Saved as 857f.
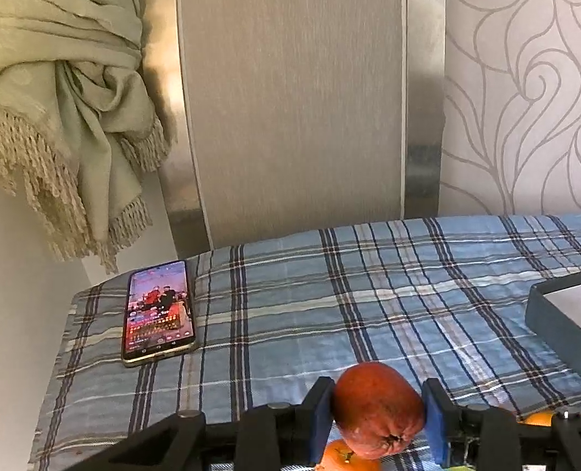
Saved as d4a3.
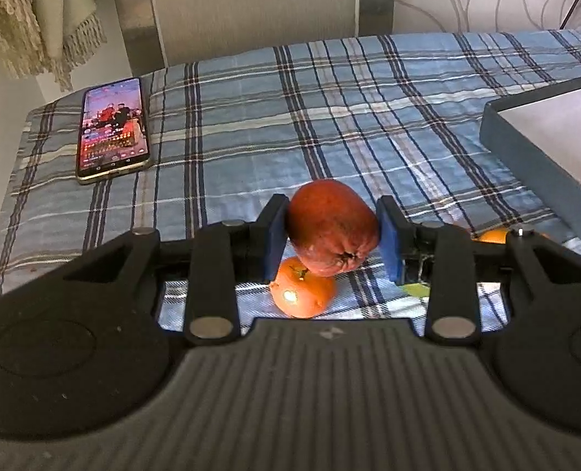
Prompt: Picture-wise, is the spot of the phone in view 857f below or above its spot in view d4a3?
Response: Below

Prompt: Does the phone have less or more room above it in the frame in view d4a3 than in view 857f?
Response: Less

